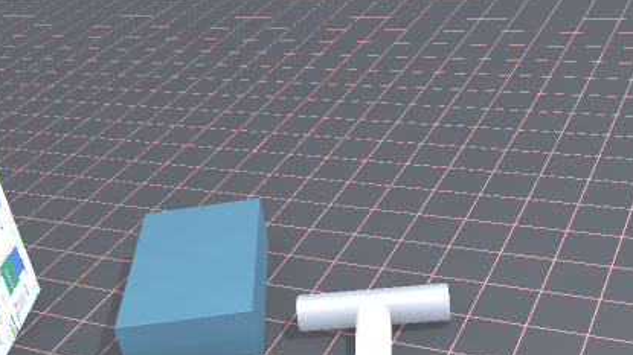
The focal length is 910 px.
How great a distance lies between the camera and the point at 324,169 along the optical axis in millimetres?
894

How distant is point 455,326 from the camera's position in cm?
65.4

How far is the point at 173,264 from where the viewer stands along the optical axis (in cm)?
69.8

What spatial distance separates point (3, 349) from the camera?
2.284 feet

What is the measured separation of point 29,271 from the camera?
759mm

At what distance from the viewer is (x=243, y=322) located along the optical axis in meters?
0.64

